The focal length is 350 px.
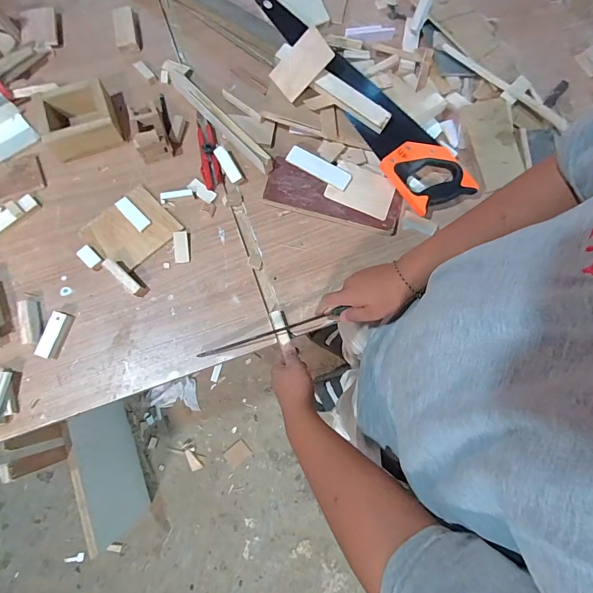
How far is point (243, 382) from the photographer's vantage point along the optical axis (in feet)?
4.23

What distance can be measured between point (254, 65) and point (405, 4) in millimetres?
355

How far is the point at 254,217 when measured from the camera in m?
0.64

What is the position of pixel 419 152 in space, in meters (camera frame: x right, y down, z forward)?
(0.216, -0.255, 0.617)

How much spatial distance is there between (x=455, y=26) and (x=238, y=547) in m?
1.56

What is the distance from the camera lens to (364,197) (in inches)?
24.79

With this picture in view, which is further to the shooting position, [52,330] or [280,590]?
[280,590]

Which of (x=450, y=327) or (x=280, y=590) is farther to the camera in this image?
(x=280, y=590)

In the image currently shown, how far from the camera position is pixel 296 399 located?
18.74 inches

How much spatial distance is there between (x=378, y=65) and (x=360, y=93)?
116mm

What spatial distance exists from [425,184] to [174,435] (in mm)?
1133

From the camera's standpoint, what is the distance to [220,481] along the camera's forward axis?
3.993 ft

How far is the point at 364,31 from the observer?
2.353 feet

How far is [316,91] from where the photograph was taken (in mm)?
626

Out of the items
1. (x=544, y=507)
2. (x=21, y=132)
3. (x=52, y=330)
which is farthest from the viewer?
(x=21, y=132)

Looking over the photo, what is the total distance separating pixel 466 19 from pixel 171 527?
1.63m

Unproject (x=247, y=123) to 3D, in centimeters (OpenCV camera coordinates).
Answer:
(-9.4, -32.8, 66.6)

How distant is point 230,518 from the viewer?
3.908 ft

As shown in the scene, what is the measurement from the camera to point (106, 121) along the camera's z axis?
0.61 metres

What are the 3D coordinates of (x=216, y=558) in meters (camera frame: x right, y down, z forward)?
(-0.266, 0.870, 1.162)

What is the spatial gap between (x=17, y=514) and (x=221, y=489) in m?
0.68

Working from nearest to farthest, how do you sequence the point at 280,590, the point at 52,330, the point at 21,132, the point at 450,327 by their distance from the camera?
the point at 450,327
the point at 52,330
the point at 21,132
the point at 280,590
